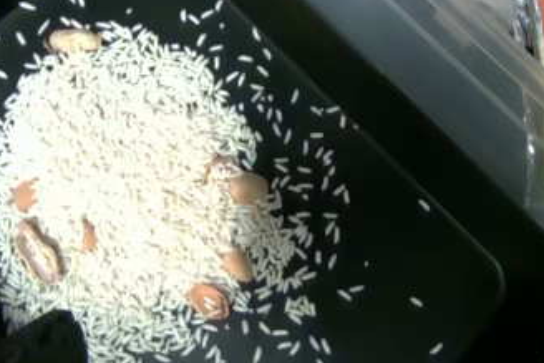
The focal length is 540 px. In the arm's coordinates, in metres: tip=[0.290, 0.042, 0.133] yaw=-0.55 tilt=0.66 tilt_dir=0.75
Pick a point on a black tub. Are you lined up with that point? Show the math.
Black tub: pixel (460, 254)
Going straight down, the gripper lands at: (246, 282)
Gap right in the image ≈ 0.097 m
Gap up in the image ≈ 0.012 m
Image right, in the arm's axes = (cos(yaw), sin(yaw)) = (cos(-0.55), sin(-0.55)) = (0.853, -0.523)
Image up, in the arm's axes = (-sin(yaw), cos(yaw)) = (0.523, 0.853)
Move = gap right * image right + gap up * image up = 0.097 * (0.853, -0.523) + 0.012 * (0.523, 0.853) = (0.089, -0.040) m
Target = tip + move = (0.290, 0.042) + (0.089, -0.040) = (0.379, 0.002) m
Distance to move = sqrt(0.089^2 + (-0.040)^2) = 0.098 m
Lined up (within 0.02 m)? 0.098 >= 0.02, so no
